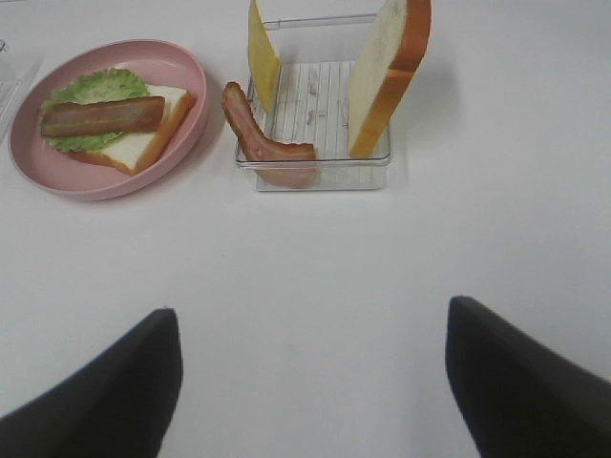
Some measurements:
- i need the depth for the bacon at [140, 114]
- 465 millimetres
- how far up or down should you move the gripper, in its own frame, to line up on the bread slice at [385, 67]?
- Up by 45 millimetres
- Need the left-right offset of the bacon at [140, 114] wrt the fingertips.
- Left by 152 millimetres
